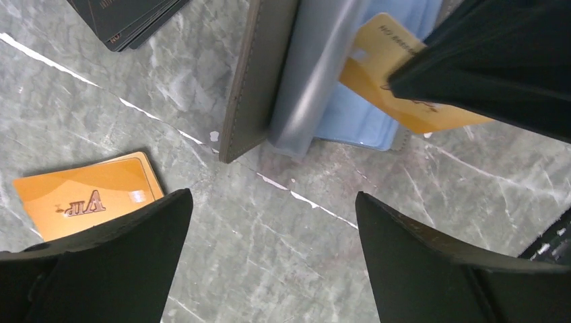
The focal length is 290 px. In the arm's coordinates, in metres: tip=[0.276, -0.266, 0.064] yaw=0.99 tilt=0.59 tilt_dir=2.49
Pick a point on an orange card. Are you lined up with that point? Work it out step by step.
Orange card: at (372, 75)
Going straight down, the gripper lands at: (272, 166)
Gap right in the picture: about 0.050 m
Gap up in the picture: about 0.060 m
Picture right, in the arm's axes = (cos(yaw), sin(yaw)) = (cos(0.99), sin(0.99)) = (0.549, 0.836)
Picture up, in the arm's axes = (-sin(yaw), cos(yaw)) = (-0.836, 0.549)
Move = gap right * picture right + gap up * picture up = 0.050 * (0.549, 0.836) + 0.060 * (-0.836, 0.549) = (-0.023, 0.075) m
Goal = tip + move = (0.276, -0.266) + (-0.023, 0.075) = (0.253, -0.191) m
Distance to move = sqrt((-0.023)^2 + 0.075^2) = 0.078 m
Lined up (within 0.02 m)? 0.078 >= 0.02, so no
